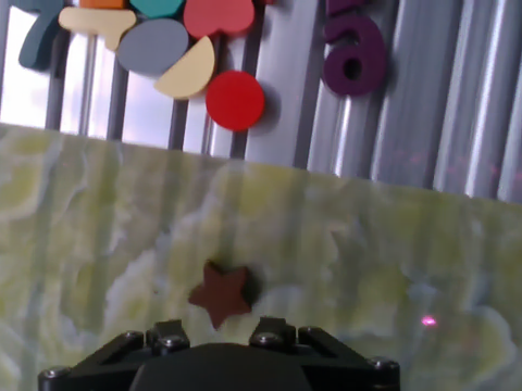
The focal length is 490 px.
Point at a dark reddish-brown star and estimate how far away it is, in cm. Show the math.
Position in the image: (216, 294)
Endpoints: (218, 268), (221, 325)
Apparent span = sqrt((221 - 218)^2 + (325 - 268)^2) = 57 px
Real span ≈ 3.5 cm
Depth = focal length * real span / apparent span = 490 * 3.5 / 57 = 30.1 cm
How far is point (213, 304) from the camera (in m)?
0.301
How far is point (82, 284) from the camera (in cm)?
31.9
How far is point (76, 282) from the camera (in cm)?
31.9
